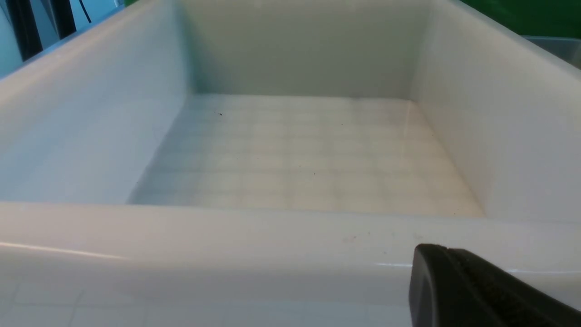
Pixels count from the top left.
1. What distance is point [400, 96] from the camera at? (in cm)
It's about 61.0 centimetres away.
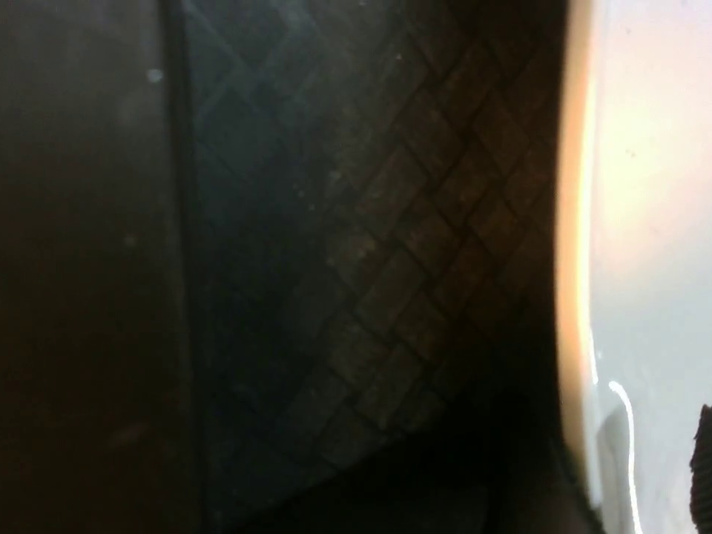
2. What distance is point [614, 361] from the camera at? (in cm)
It's about 14.8 centimetres away.
